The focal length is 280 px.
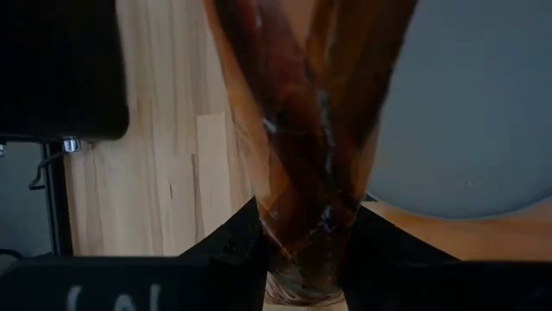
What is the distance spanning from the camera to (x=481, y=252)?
10.69 inches

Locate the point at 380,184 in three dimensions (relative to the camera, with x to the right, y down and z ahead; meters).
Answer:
(0.108, 0.027, 0.294)

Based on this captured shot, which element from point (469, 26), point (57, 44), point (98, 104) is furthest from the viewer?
point (98, 104)

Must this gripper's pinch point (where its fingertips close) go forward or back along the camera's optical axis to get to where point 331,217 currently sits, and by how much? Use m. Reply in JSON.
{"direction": "back", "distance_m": 0.043}

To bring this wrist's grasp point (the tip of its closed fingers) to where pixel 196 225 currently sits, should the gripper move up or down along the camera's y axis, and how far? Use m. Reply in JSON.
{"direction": "down", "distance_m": 0.069}

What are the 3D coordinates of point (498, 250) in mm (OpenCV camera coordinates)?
(213, 89, 268)

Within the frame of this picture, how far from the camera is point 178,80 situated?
37.2cm

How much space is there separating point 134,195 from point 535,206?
0.468 meters

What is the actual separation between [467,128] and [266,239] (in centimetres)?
28.3

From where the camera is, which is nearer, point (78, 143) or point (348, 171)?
point (348, 171)

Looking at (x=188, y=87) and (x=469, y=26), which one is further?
(x=188, y=87)

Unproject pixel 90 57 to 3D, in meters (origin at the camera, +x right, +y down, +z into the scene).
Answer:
(-0.240, -0.130, 0.354)

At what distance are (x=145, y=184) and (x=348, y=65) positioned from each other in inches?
15.84

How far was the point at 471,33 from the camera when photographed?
0.269 meters

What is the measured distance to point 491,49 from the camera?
0.874 feet

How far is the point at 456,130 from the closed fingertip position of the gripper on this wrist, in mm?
245

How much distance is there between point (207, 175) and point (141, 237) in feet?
0.467

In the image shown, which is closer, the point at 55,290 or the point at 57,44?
the point at 55,290

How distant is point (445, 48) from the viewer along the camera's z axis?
0.910 ft

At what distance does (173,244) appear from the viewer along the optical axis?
0.385 meters

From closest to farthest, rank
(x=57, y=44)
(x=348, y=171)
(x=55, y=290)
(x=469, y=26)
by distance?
(x=55, y=290) → (x=348, y=171) → (x=469, y=26) → (x=57, y=44)

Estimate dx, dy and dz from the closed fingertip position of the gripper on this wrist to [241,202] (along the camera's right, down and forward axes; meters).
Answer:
(-0.056, 0.036, 0.245)

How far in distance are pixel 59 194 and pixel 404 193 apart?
50.2 centimetres

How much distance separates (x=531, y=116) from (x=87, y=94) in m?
0.487

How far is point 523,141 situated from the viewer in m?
0.262

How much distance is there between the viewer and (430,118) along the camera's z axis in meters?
0.286

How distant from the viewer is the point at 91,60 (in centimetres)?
35.5
